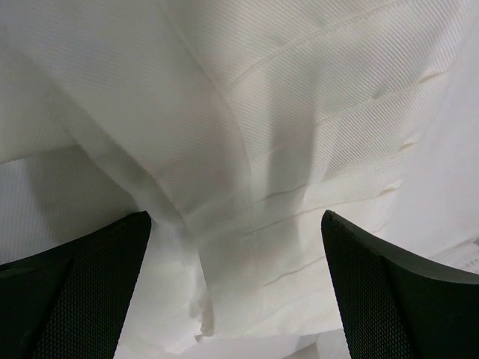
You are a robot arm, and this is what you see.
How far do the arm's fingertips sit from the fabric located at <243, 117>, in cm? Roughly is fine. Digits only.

5

